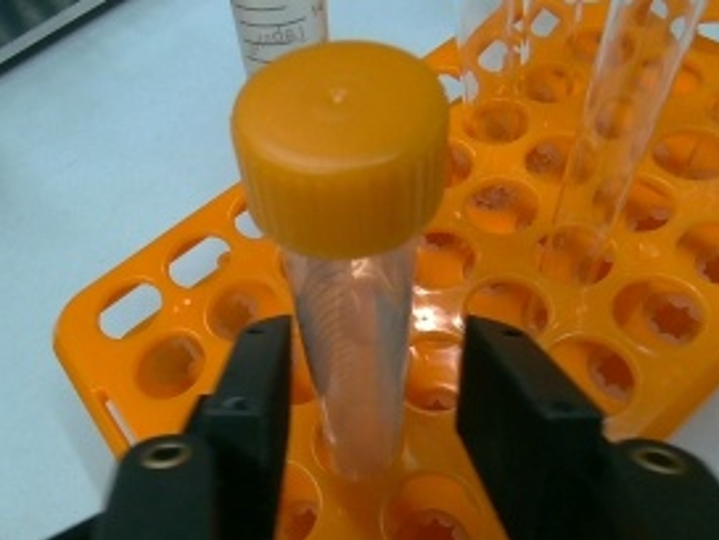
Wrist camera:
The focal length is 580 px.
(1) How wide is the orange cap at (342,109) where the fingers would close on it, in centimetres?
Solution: Probably around 1.7 cm.
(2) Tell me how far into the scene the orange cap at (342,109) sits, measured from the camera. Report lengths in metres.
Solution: Somewhere near 0.046 m.
